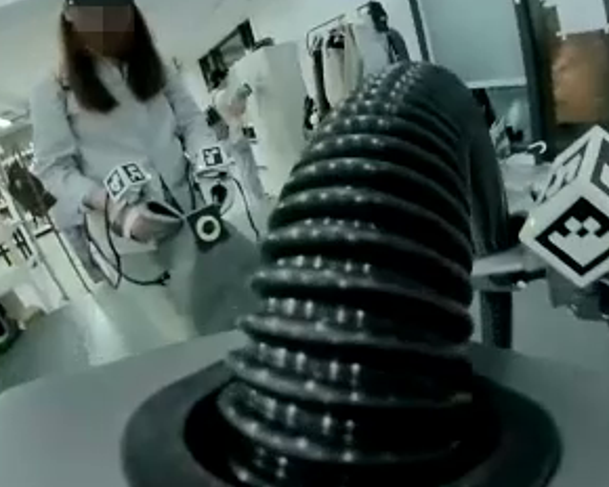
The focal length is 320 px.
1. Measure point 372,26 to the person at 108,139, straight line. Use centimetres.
around 221.5 centimetres
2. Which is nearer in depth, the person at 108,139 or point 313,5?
the person at 108,139
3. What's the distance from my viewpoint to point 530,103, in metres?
around 1.927 metres
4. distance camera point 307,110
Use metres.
around 3.130 metres
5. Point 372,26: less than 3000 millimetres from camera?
yes
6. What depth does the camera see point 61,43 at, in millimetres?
around 609 millimetres
